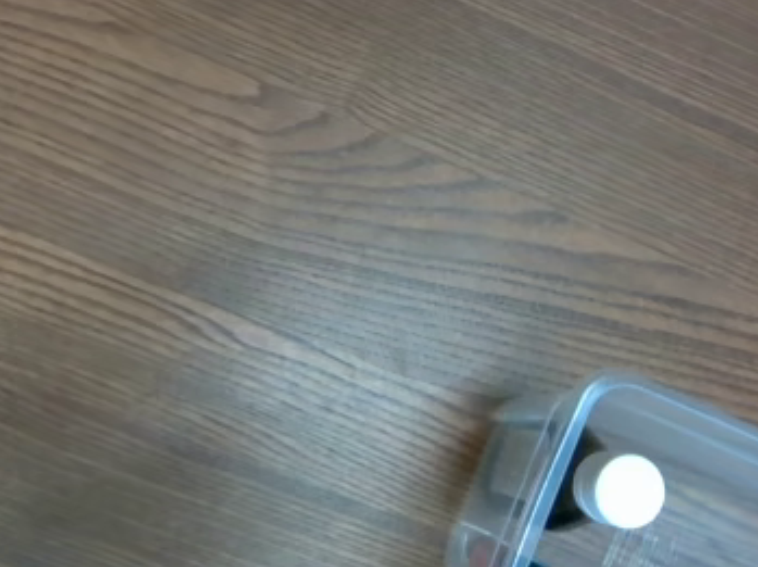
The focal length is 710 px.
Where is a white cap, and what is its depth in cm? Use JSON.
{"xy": [622, 487], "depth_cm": 28.1}
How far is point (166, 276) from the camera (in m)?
0.37
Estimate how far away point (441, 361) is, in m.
0.39
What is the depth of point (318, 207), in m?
0.38
